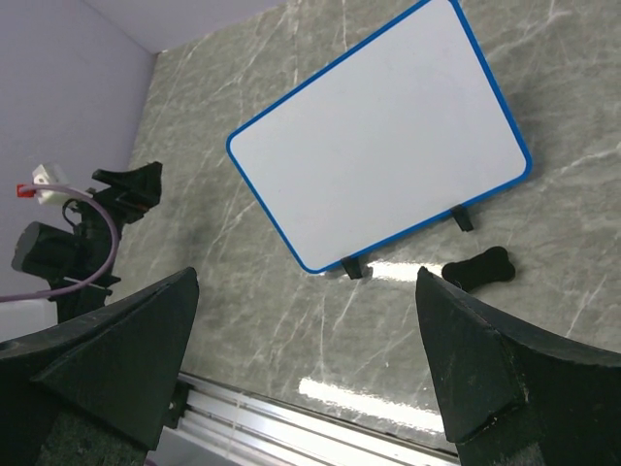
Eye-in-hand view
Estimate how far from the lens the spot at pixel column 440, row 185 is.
43.0 centimeters
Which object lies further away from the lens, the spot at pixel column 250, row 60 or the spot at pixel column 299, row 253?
The spot at pixel column 250, row 60
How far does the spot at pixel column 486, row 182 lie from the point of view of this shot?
41.6 centimeters
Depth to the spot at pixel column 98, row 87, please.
86.6 centimeters
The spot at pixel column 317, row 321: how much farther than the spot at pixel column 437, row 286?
39.3 centimeters
